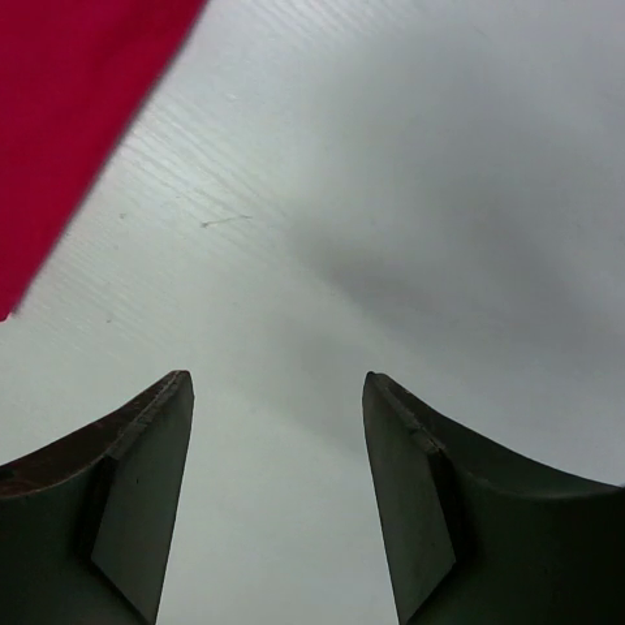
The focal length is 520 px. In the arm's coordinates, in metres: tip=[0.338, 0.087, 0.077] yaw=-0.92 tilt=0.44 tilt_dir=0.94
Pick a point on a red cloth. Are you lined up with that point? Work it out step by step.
Red cloth: pixel (0, 103)
Where the gripper would land: (302, 285)
Offset right in the picture: about -0.118 m
Offset up in the picture: about 0.073 m
Picture right, in the arm's axes = (cos(yaw), sin(yaw)) = (cos(-0.92), sin(-0.92)) = (0.606, -0.796)
Picture up, in the arm's axes = (-sin(yaw), cos(yaw)) = (0.796, 0.606)
Move = offset right * picture right + offset up * picture up = -0.118 * (0.606, -0.796) + 0.073 * (0.796, 0.606) = (-0.013, 0.138) m
Goal = tip + move = (0.338, 0.087) + (-0.013, 0.138) = (0.325, 0.225) m
Distance to move = sqrt((-0.013)^2 + 0.138^2) = 0.139 m
Lined up (within 0.02 m)? 0.139 >= 0.02, so no
